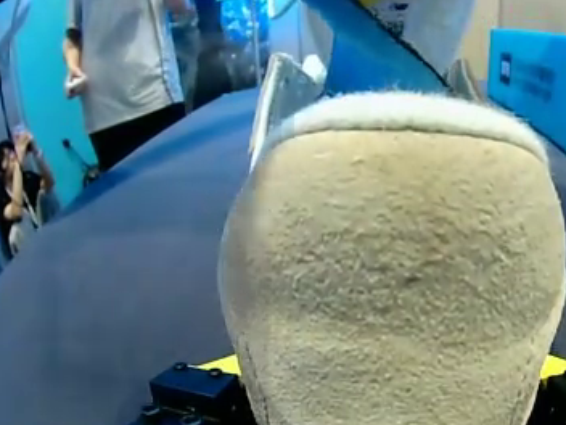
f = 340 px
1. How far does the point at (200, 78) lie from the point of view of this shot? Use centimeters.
~202.9 cm
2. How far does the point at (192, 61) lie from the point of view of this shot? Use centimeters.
~195.0 cm
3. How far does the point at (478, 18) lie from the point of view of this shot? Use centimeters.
~154.5 cm
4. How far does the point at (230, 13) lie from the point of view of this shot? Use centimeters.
~188.4 cm
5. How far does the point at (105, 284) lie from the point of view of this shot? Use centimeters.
~23.3 cm
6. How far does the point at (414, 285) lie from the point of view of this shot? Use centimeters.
~4.7 cm
